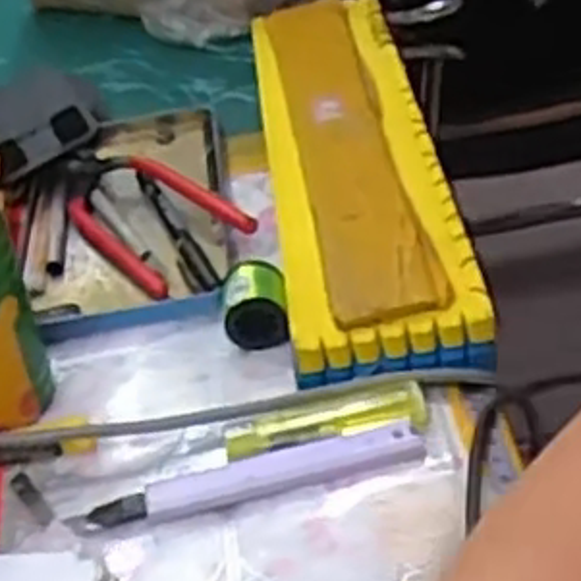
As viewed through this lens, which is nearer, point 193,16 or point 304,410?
point 304,410

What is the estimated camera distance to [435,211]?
0.518m

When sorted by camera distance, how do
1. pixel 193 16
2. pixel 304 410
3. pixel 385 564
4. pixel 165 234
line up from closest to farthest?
pixel 385 564
pixel 304 410
pixel 165 234
pixel 193 16

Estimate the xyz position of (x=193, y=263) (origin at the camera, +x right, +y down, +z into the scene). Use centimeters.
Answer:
(-4.6, -1.3, 55.2)

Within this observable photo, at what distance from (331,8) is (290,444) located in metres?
0.332

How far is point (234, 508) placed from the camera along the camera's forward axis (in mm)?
425

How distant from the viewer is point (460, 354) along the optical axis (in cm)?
46.1

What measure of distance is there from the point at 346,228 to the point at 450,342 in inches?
3.07

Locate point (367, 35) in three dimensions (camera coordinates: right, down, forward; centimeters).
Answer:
(4.3, -14.4, 65.9)

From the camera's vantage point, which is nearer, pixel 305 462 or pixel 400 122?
pixel 305 462

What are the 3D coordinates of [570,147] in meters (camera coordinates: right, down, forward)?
(0.274, -0.140, 1.156)

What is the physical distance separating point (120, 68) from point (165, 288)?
253mm

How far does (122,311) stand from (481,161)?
686 millimetres

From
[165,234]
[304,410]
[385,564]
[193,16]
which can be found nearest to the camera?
[385,564]

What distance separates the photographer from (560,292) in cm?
154.8

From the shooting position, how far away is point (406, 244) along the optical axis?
0.491m

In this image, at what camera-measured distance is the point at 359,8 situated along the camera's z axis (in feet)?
2.250

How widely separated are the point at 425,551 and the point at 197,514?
84mm

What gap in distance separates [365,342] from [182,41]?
354mm

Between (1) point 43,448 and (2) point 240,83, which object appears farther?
(2) point 240,83

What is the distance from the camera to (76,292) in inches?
21.83

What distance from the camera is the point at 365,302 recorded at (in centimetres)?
46.8

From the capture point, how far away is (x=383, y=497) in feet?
1.374
